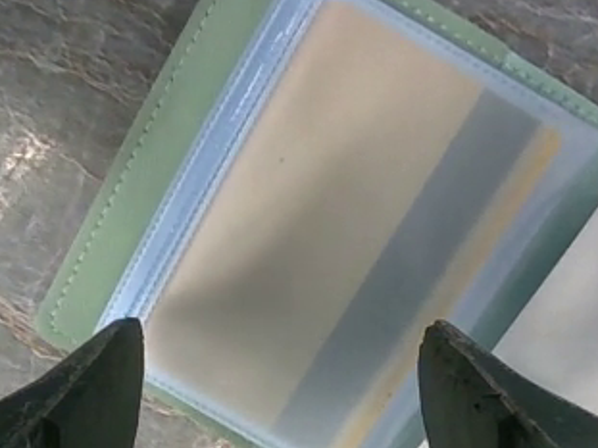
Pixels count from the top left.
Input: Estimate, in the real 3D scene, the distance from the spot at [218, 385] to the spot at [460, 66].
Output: 3.4 in
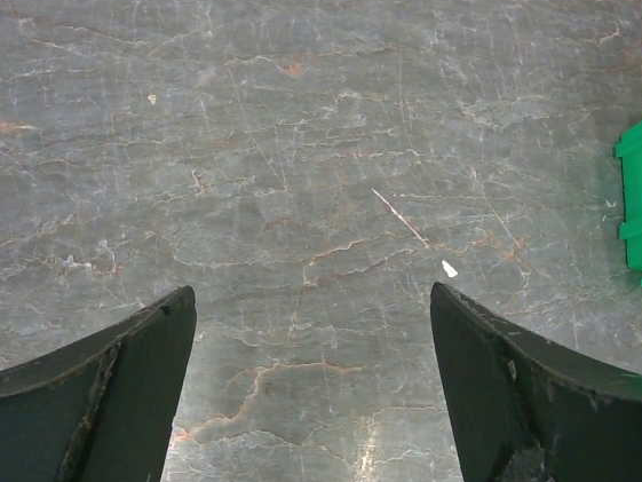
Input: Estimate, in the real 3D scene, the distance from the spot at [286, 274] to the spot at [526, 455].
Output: 10.9 in
